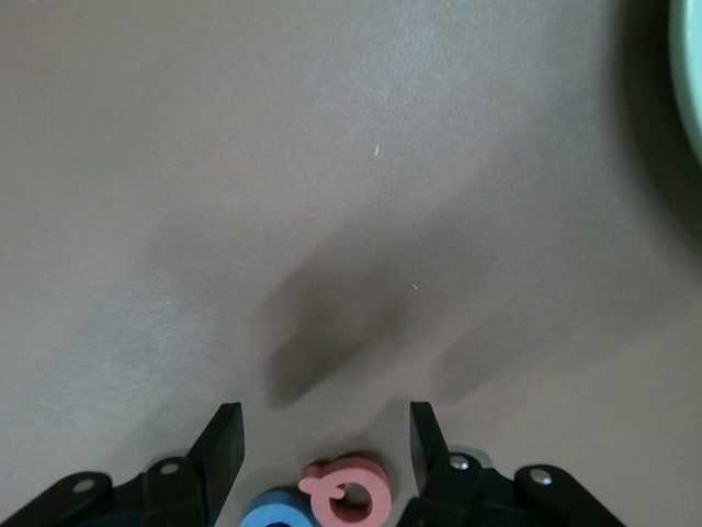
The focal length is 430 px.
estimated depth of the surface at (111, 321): 6.6 inches
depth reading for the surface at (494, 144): 6.1 inches
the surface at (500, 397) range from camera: 6.8 inches
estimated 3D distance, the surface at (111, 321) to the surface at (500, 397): 6.3 inches
